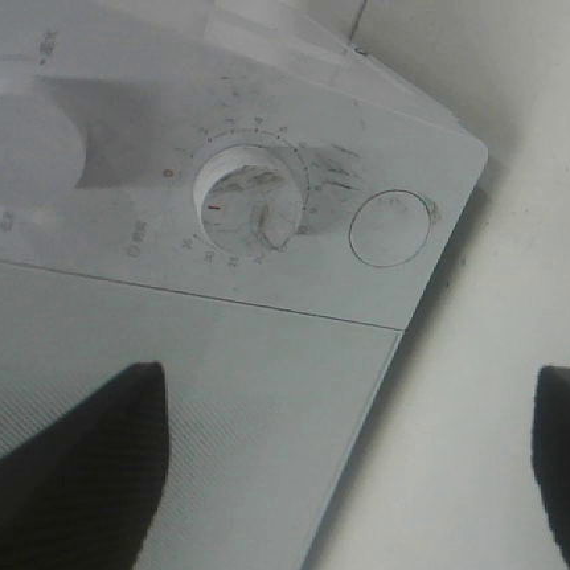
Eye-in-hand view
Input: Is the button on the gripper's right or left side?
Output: right
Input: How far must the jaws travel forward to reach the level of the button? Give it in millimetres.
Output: 154
